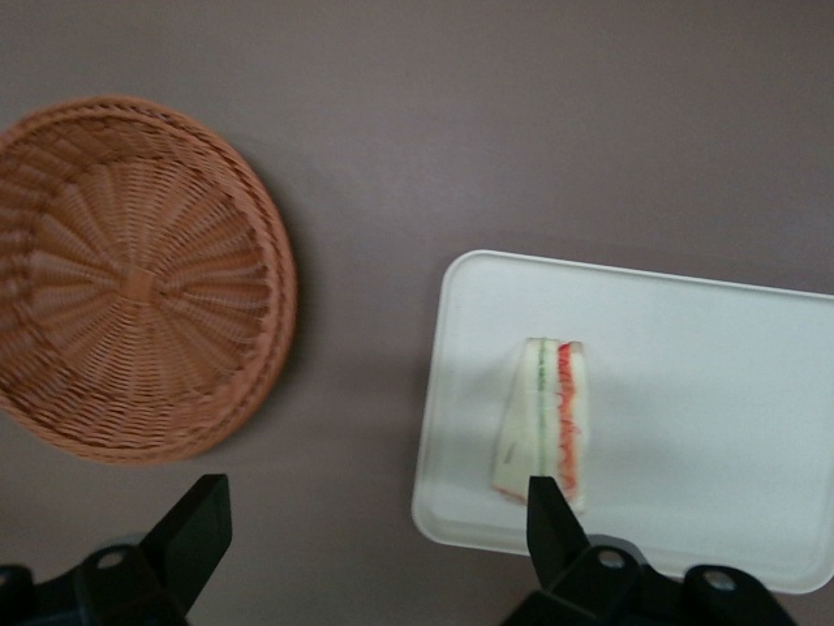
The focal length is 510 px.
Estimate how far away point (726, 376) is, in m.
0.44
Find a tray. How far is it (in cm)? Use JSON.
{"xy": [710, 462], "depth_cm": 44.4}
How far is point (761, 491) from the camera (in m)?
0.45
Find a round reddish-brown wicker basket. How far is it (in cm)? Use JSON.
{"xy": [149, 270], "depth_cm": 43.8}
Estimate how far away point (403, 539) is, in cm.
46.7
